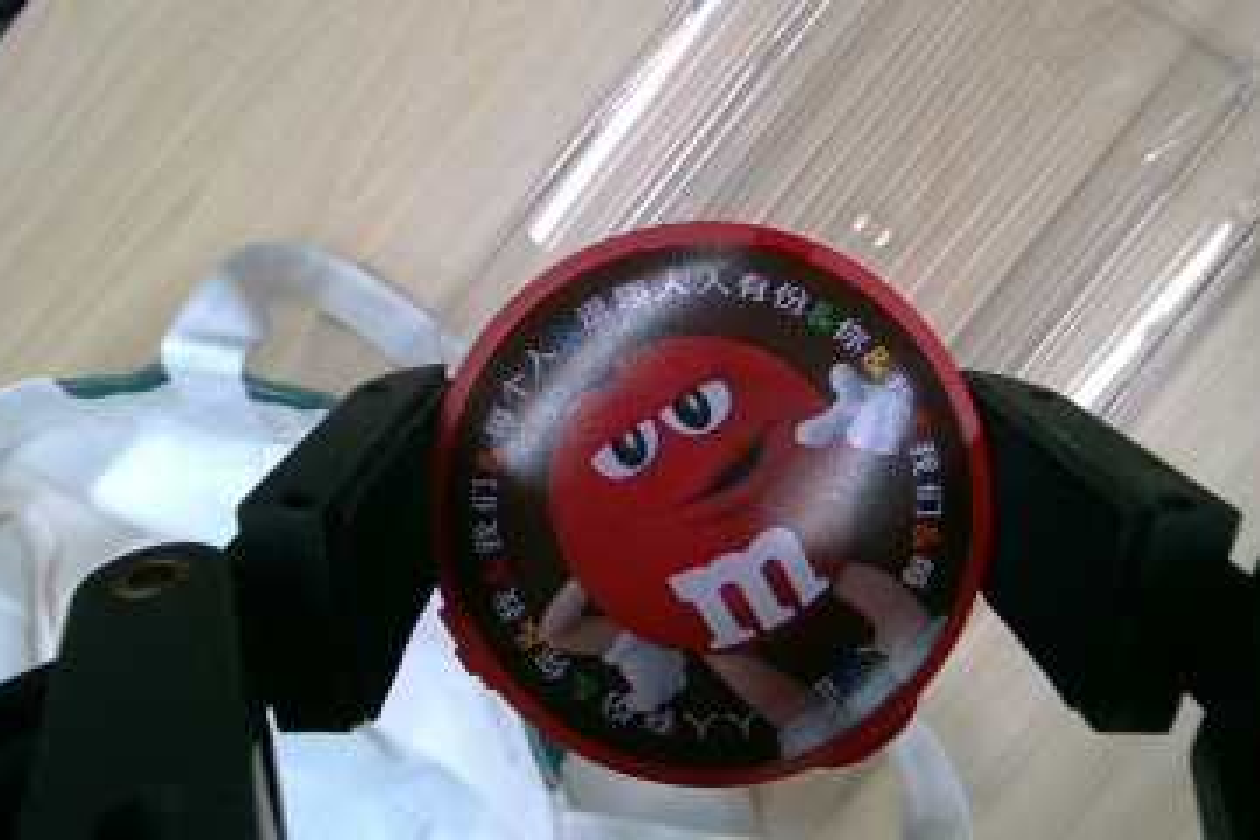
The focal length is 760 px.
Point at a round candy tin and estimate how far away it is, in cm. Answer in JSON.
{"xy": [715, 481], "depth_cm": 8.8}
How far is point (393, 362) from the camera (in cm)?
29.7
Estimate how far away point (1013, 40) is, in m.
0.278
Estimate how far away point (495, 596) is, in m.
0.090
